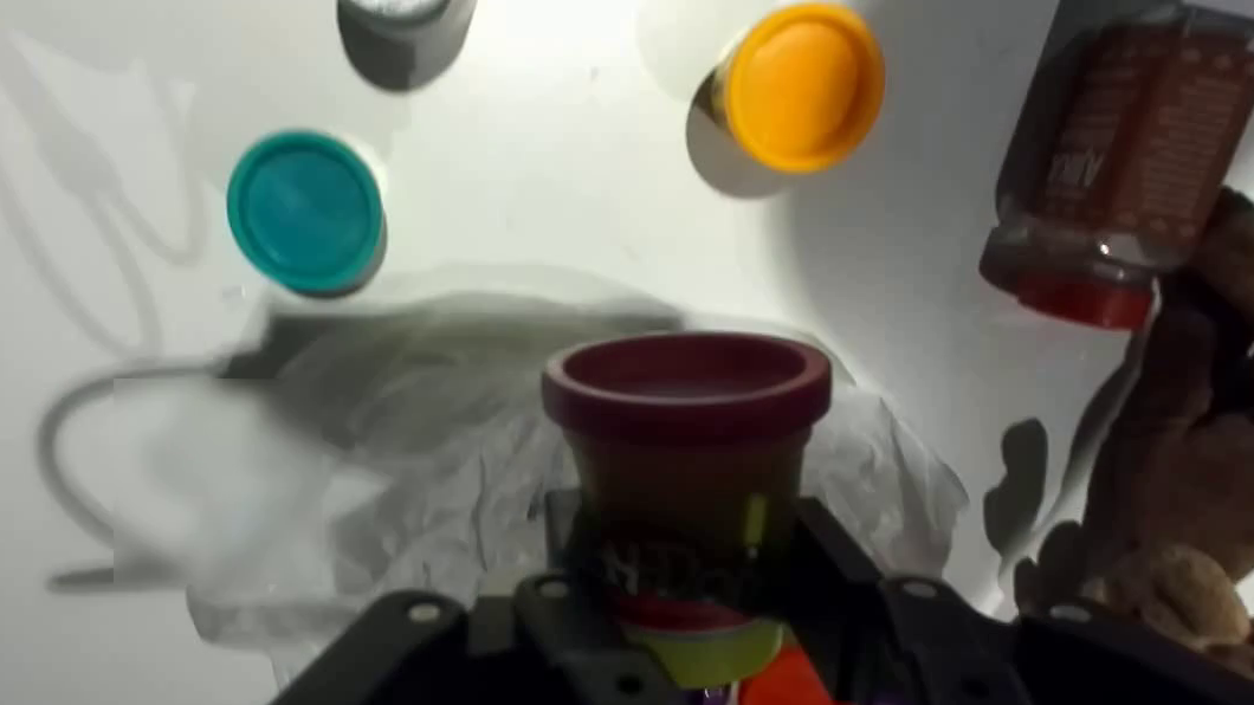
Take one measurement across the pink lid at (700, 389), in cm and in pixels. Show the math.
Physical span ≈ 4.8 cm
Edges: (542, 389), (831, 389)
Span in pixels = 831 − 542 = 289 px
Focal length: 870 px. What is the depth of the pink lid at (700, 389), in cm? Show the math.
Distance from the camera = focal length × physical span / span in pixels = 870 × 4.8 / 289 = 14.4 cm
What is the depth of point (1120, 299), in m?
0.321
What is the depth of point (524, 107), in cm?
32.9
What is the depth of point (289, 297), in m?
0.353
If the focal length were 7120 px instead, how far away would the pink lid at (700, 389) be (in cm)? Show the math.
Distance from the camera = focal length × physical span / span in pixels = 7120 × 4.8 / 289 = 118.3 cm
